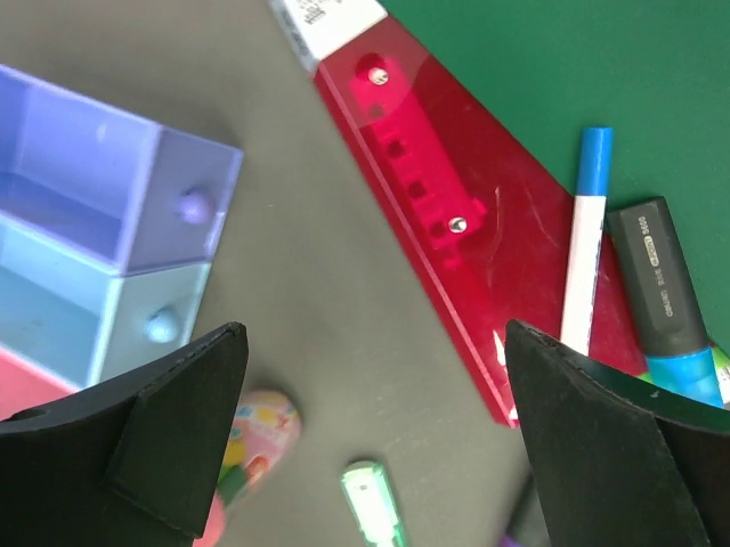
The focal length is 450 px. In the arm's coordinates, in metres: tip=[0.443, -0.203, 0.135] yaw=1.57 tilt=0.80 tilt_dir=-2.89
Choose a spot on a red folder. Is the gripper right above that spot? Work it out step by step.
Red folder: pixel (456, 262)
Where the gripper would land: (424, 288)
Gap right in the picture ≈ 0.018 m
Gap up in the picture ≈ 0.016 m
Picture right, in the arm's axes = (cos(yaw), sin(yaw)) = (cos(1.57), sin(1.57)) = (0.001, 1.000)
Picture up, in the arm's axes = (-sin(yaw), cos(yaw)) = (-1.000, 0.001)
Move = gap right · picture right + gap up · picture up = 0.018 · (0.001, 1.000) + 0.016 · (-1.000, 0.001) = (-0.016, 0.018) m
Goal = tip + move = (0.443, -0.203) + (-0.016, 0.018) = (0.427, -0.185) m
Length of the move = √((-0.016)² + 0.018²) = 0.024 m
Lined up (within 0.02 m)? 0.024 ≥ 0.02, so no
